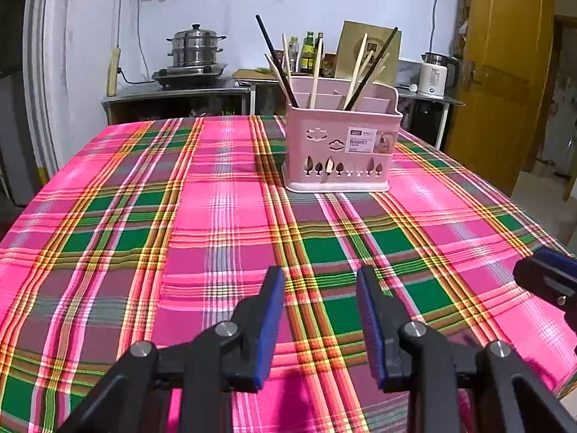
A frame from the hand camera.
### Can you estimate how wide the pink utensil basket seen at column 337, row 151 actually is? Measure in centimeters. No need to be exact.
~14 centimeters

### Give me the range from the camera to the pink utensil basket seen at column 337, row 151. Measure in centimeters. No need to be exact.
~36 centimeters

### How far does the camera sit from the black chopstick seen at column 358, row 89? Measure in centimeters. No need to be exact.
~34 centimeters

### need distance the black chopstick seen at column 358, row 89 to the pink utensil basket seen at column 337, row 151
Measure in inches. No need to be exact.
~3 inches

